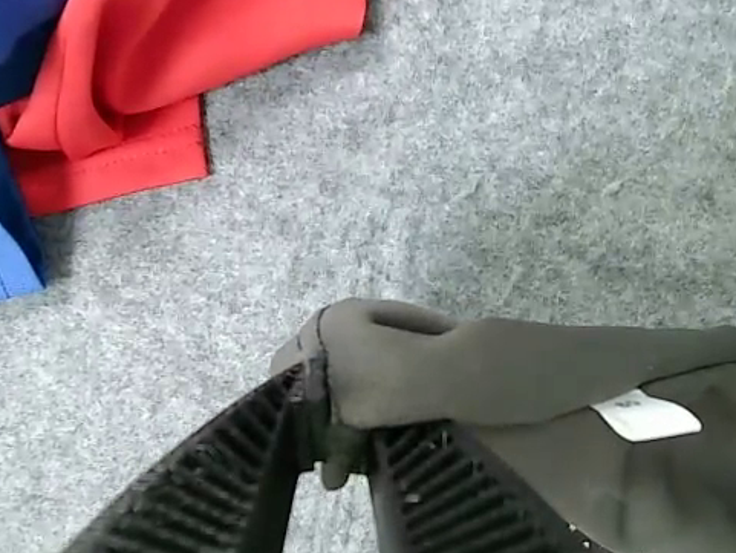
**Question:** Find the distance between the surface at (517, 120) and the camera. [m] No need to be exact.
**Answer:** 0.22 m

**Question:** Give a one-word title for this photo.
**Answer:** Laundry

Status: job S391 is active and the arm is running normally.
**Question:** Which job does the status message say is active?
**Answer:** The active job is S391.

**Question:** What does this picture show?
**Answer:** A black ribbed gripper is holding a dark grey-brown piece of fabric with a white tag over a speckled grey surface, with red and blue fabric in the upper left corner.

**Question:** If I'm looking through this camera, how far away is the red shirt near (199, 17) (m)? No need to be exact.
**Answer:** 0.20 m

